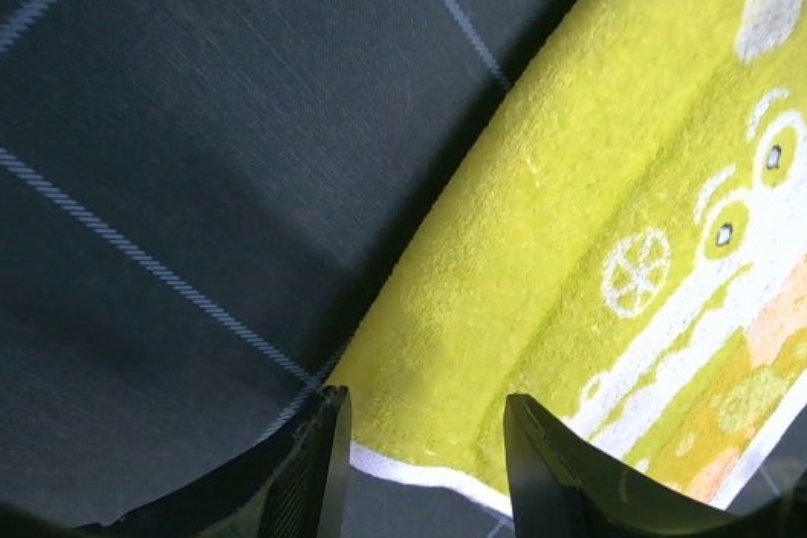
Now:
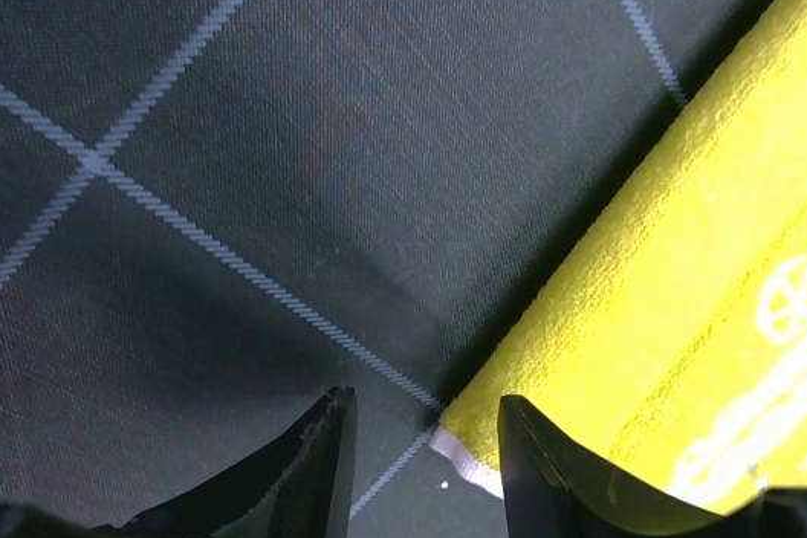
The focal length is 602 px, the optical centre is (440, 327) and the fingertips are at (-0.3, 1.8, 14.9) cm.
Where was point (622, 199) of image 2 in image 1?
[459, 176]
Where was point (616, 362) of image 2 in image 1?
[472, 332]
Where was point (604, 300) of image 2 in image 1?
[450, 267]
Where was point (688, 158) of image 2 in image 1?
[509, 134]
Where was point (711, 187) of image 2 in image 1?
[535, 161]
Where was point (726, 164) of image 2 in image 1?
[545, 140]
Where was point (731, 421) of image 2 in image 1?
[597, 399]
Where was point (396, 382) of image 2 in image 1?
[258, 347]
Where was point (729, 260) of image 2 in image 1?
[567, 235]
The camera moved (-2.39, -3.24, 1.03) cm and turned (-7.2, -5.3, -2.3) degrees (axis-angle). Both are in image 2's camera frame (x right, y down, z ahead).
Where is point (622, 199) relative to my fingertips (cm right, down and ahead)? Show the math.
In image 1: (459, 176)
Lens distortion: small
With the camera's turn undone = (459, 176) rotated by (7.2, 5.3, 2.3) degrees = (525, 93)
Disparity in y = 93 - 199 = -106 px
Pixels from centre = 93 - 327 = -234 px
Depth = (focal length * move down - pixels from centre * move ahead) / disparity = (602 * (-3.24) - (-234) * 1.03) / (-106) = (-1950.48 - (-241.02)) / (-106) = -1709.46 / (-106) = 16.1 cm
Right of the camera = (x - centre x) * depth / focal length = (622 - 440) * 16.1 / 602 = 4.9 cm
Down from the camera = (y - centre y) * depth / focal length = (199 - 327) * 16.1 / 602 = -3.4 cm
From the fingertips = (right, down, depth) - fingertips = (4.9, -3.4, 16.1) - (-0.3, 1.8, 14.9) = (5.2, -5.2, 1.2) cm
Would the fingertips close on that exact spot? no
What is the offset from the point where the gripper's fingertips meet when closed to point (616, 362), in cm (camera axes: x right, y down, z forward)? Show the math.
In image 1: (472, 332)
Lens distortion: small
With the camera's turn undone = (472, 332) rotated by (7.2, 5.3, 2.3) degrees = (530, 258)
Disparity in y = 258 - 362 = -104 px
Pixels from centre = 258 - 327 = -69 px
Depth = (focal length * move down - pixels from centre * move ahead) / disparity = (602 * (-3.24) - (-69) * 1.03) / (-104) = (-1950.48 - (-71.07)) / (-104) = -1879.41 / (-104) = 18.1 cm
Right of the camera = (x - centre x) * depth / focal length = (616 - 440) * 18.1 / 602 = 5.3 cm
Down from the camera = (y - centre y) * depth / focal length = (362 - 327) * 18.1 / 602 = 1.1 cm
From the fingertips = (right, down, depth) - fingertips = (5.3, 1.1, 18.1) - (-0.3, 1.8, 14.9) = (5.6, -0.7, 3.2) cm
Would the fingertips close on that exact spot? no
